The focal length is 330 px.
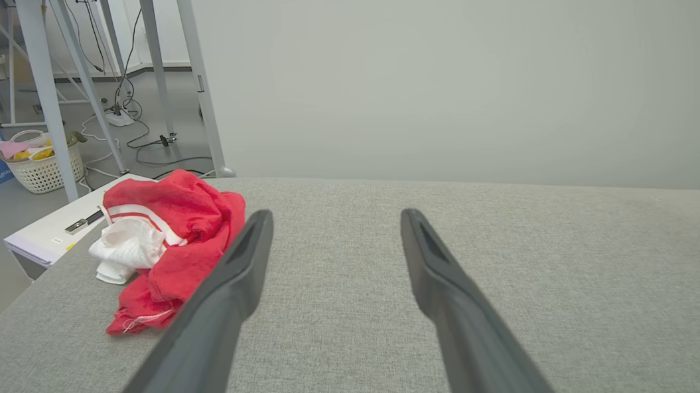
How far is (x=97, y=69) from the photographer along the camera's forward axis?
2320mm

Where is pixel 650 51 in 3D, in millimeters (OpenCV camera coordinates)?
(492, -238, 550)

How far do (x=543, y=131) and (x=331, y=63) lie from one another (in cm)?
41.8

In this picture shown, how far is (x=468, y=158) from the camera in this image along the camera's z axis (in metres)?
0.678

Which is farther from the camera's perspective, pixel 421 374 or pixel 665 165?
pixel 665 165

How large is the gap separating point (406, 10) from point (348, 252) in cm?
43.6

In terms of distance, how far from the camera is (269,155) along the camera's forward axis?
720mm

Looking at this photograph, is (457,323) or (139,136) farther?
(139,136)

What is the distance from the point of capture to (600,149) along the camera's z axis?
646mm

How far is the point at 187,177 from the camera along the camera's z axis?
0.918 ft

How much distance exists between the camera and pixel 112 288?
28.6cm

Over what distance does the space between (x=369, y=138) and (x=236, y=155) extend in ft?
1.009

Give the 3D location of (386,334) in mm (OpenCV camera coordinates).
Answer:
(28, 106, 251)

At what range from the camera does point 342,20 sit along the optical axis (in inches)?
22.02

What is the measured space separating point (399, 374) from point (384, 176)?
0.522 m

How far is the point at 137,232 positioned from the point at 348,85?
0.461 meters

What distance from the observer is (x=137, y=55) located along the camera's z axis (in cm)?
256.9

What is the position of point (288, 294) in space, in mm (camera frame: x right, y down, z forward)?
(-53, 86, 280)

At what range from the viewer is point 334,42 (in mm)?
578

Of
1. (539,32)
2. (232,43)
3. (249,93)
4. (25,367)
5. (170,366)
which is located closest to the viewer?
(170,366)

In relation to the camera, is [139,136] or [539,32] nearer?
[539,32]

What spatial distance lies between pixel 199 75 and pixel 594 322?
0.706m

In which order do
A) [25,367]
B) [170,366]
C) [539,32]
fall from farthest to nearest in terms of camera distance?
[539,32] → [25,367] → [170,366]
